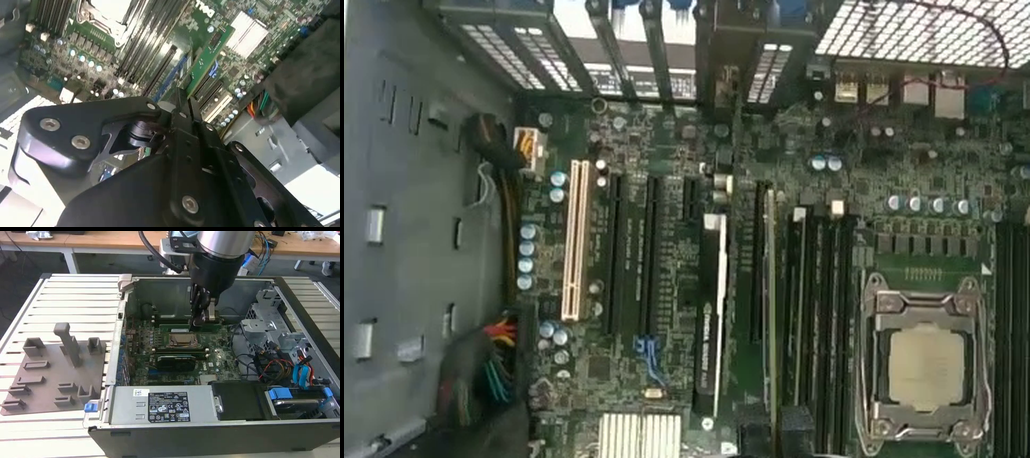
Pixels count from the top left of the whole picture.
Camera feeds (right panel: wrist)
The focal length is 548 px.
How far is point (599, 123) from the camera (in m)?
0.311
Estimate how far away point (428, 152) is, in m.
0.216
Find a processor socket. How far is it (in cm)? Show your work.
Position in the image: (924, 364)
Edges: (920, 440), (927, 294)
Apparent span = √((927 - 920)² + (440 - 294)²) = 146 px
Physical span ≈ 8.2 cm
Depth = focal length · physical span / apparent span = 548 · 8.2 / 146 = 30.8 cm
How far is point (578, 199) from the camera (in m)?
0.294
